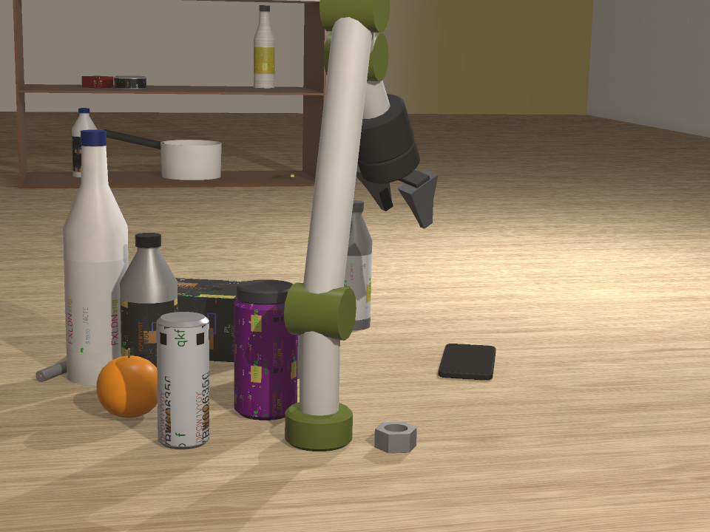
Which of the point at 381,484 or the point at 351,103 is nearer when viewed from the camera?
the point at 381,484

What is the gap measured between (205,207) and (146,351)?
4.806 feet

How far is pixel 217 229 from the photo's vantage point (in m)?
2.530

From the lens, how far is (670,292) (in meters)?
2.008

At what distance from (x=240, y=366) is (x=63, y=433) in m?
0.200

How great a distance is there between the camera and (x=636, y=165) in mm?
3941

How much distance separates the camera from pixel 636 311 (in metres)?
1.864

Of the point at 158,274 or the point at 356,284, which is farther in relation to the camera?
the point at 356,284

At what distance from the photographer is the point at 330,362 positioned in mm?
1214

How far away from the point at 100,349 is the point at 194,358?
10.32 inches

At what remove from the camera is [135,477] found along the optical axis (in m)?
1.138

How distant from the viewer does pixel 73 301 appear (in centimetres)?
141.1

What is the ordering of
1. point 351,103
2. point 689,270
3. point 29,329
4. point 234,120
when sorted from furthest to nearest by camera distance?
1. point 234,120
2. point 689,270
3. point 29,329
4. point 351,103

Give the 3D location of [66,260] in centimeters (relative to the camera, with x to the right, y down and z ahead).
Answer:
(-34.1, -0.7, 141.0)

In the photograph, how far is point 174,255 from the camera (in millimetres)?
2237

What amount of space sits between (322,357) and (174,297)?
26.1cm

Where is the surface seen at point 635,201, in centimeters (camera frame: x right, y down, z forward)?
(72.9, -16.8, 308.9)
